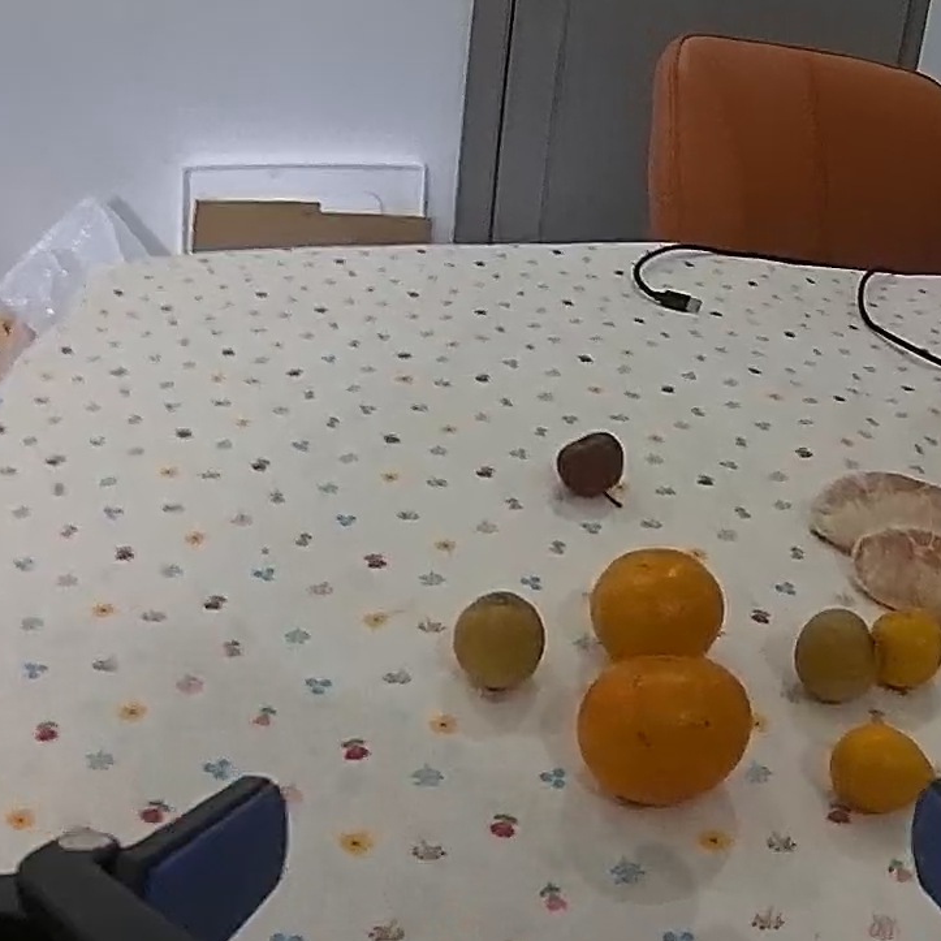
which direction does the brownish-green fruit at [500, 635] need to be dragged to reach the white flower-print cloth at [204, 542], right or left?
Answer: left
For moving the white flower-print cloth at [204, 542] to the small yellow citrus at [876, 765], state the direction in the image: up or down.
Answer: down
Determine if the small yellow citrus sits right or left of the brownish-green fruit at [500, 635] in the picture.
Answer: right
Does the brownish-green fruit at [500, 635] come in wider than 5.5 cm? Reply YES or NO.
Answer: NO
